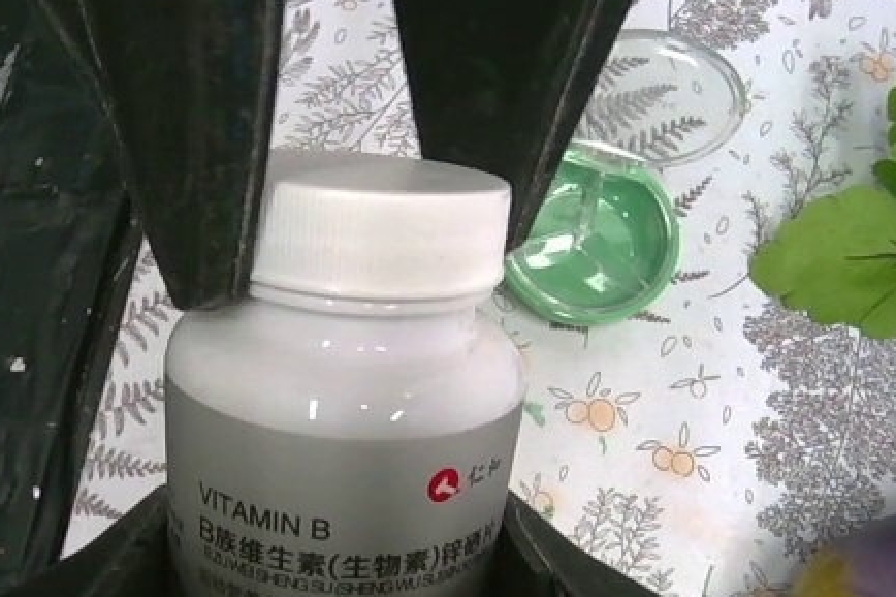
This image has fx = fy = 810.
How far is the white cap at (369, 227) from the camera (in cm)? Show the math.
Real size ~ 3.0 cm
Edges: (261, 223), (507, 233)
Size in the image = sqrt((507 - 261)**2 + (233 - 223)**2) = 246 px
Distance from the camera = focal length * real size / size in the image = 810 * 3.0 / 246 = 9.9 cm
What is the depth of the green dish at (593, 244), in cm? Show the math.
Real size ~ 7.7 cm
Edges: (558, 326), (646, 166)
Size in the image = sqrt((646 - 558)**2 + (326 - 166)**2) = 183 px
Distance from the camera = focal length * real size / size in the image = 810 * 7.7 / 183 = 34.1 cm
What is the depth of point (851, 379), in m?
0.33
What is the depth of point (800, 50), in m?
0.36
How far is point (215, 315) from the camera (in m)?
0.10
